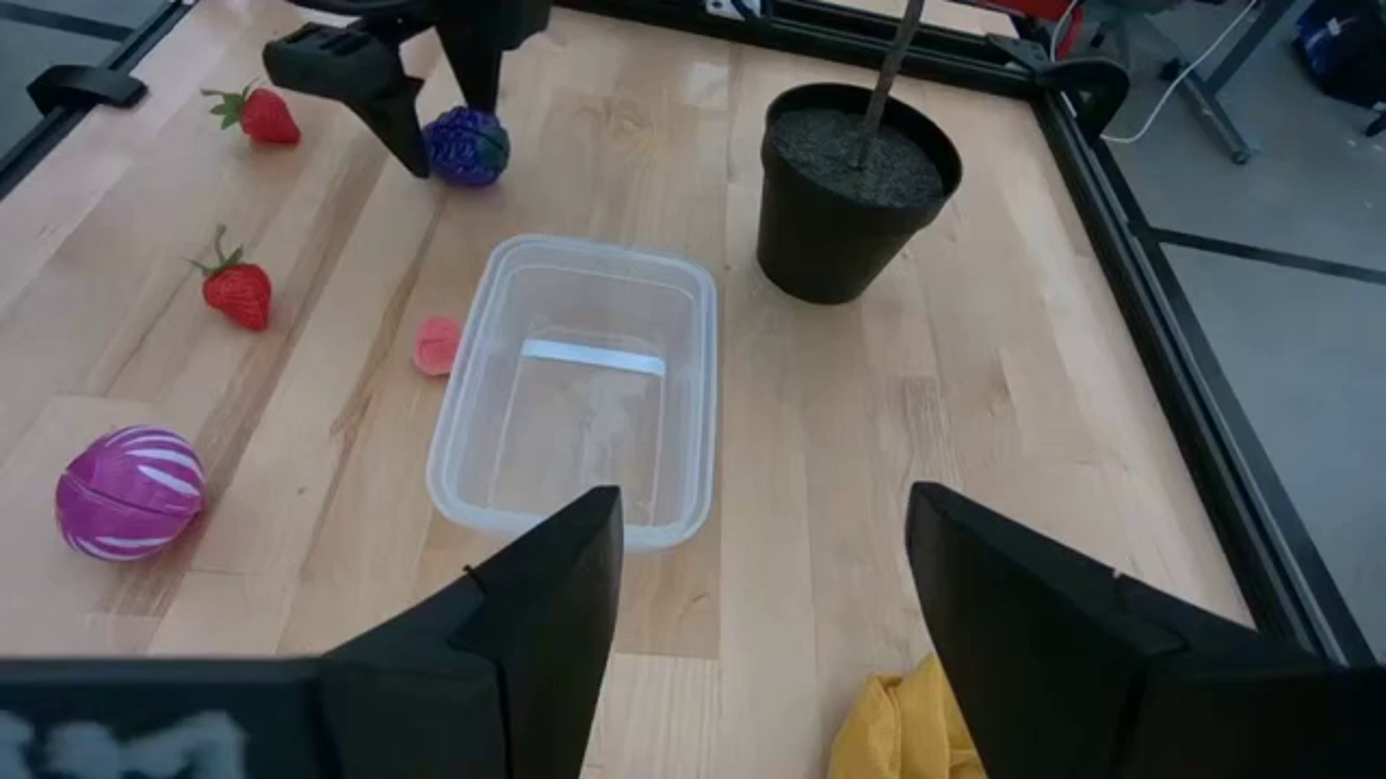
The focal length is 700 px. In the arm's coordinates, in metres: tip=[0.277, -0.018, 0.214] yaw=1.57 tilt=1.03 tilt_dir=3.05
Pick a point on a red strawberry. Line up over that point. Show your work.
Red strawberry: pixel (239, 282)
Spot straight below the gripper: (630, 772)
Offset right in the picture ≈ -0.219 m
Offset up in the picture ≈ 0.213 m
Picture right, in the arm's axes = (cos(yaw), sin(yaw)) = (cos(1.57), sin(1.57)) = (0.001, 1.000)
Picture up, in the arm's axes = (-sin(yaw), cos(yaw)) = (-1.000, 0.001)
Move = offset right * picture right + offset up * picture up = -0.219 * (0.001, 1.000) + 0.213 * (-1.000, 0.001) = (-0.213, -0.219) m
New position = tip + move = (0.277, -0.018) + (-0.213, -0.219) = (0.064, -0.237) m
Distance to move = sqrt((-0.213)^2 + (-0.219)^2) = 0.305 m
Lined up before the move (within 0.02 m)? 0.305 >= 0.02, so no
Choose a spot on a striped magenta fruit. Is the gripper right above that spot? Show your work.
Striped magenta fruit: pixel (133, 479)
Spot straight below the gripper: (630, 772)
Offset right in the picture ≈ -0.207 m
Offset up in the picture ≈ 0.088 m
Picture right, in the arm's axes = (cos(yaw), sin(yaw)) = (cos(1.57), sin(1.57)) = (0.001, 1.000)
Picture up, in the arm's axes = (-sin(yaw), cos(yaw)) = (-1.000, 0.001)
Move = offset right * picture right + offset up * picture up = -0.207 * (0.001, 1.000) + 0.088 * (-1.000, 0.001) = (-0.088, -0.207) m
New position = tip + move = (0.277, -0.018) + (-0.088, -0.207) = (0.189, -0.225) m
Distance to move = sqrt((-0.088)^2 + (-0.207)^2) = 0.225 m
Lined up (within 0.02 m)? 0.225 >= 0.02, so no
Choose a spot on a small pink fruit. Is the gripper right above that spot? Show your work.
Small pink fruit: pixel (440, 332)
Spot straight below the gripper: (630, 772)
Offset right in the picture ≈ -0.117 m
Offset up in the picture ≈ 0.204 m
Picture right, in the arm's axes = (cos(yaw), sin(yaw)) = (cos(1.57), sin(1.57)) = (0.001, 1.000)
Picture up, in the arm's axes = (-sin(yaw), cos(yaw)) = (-1.000, 0.001)
Move = offset right * picture right + offset up * picture up = -0.117 * (0.001, 1.000) + 0.204 * (-1.000, 0.001) = (-0.204, -0.117) m
New position = tip + move = (0.277, -0.018) + (-0.204, -0.117) = (0.073, -0.135) m
Distance to move = sqrt((-0.204)^2 + (-0.117)^2) = 0.235 m
Lined up (within 0.02 m)? 0.235 >= 0.02, so no
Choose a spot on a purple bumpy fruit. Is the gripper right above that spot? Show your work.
Purple bumpy fruit: pixel (468, 139)
Spot straight below the gripper: (630, 772)
Offset right in the picture ≈ -0.128 m
Offset up in the picture ≈ 0.342 m
Picture right, in the arm's axes = (cos(yaw), sin(yaw)) = (cos(1.57), sin(1.57)) = (0.001, 1.000)
Picture up, in the arm's axes = (-sin(yaw), cos(yaw)) = (-1.000, 0.001)
Move = offset right * picture right + offset up * picture up = -0.128 * (0.001, 1.000) + 0.342 * (-1.000, 0.001) = (-0.342, -0.128) m
New position = tip + move = (0.277, -0.018) + (-0.342, -0.128) = (-0.065, -0.146) m
Distance to move = sqrt((-0.342)^2 + (-0.128)^2) = 0.365 m
Lined up (within 0.02 m)? 0.365 >= 0.02, so no
